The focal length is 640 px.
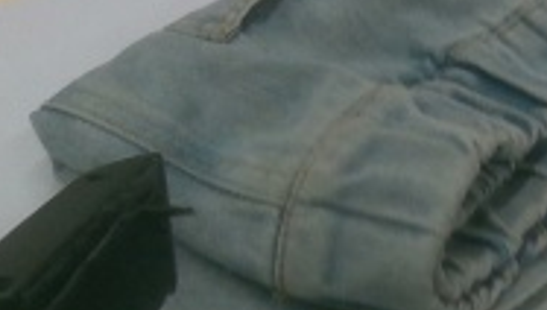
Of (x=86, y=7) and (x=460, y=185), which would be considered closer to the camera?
(x=460, y=185)

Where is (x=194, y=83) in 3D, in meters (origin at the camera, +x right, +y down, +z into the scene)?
(-0.025, -0.023, 0.213)

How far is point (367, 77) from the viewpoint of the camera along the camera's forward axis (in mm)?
217

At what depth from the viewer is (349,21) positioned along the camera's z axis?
22.9cm

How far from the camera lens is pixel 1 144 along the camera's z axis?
0.843 feet

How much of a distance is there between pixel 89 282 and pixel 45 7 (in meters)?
0.264

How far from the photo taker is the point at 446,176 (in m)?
0.160

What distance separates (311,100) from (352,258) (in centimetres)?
5.5

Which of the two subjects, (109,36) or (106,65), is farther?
(109,36)

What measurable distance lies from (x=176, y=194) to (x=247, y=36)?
0.066 meters

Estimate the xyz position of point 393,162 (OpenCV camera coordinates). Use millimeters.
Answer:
(32, 2, 167)

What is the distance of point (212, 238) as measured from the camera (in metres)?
0.185

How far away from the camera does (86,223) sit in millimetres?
78

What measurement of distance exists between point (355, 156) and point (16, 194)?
0.132 metres

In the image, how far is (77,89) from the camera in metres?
0.225

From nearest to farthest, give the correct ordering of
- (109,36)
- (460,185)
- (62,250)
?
(62,250)
(460,185)
(109,36)

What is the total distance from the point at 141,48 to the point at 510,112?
12.7 centimetres

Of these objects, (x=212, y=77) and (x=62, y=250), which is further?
(x=212, y=77)

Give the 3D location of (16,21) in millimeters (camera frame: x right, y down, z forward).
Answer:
(-114, -60, 306)

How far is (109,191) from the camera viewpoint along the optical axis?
0.087 metres

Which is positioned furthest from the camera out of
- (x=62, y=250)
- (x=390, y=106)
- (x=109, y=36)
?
(x=109, y=36)

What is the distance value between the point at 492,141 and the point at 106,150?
0.385 feet

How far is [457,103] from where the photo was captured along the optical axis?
0.189m
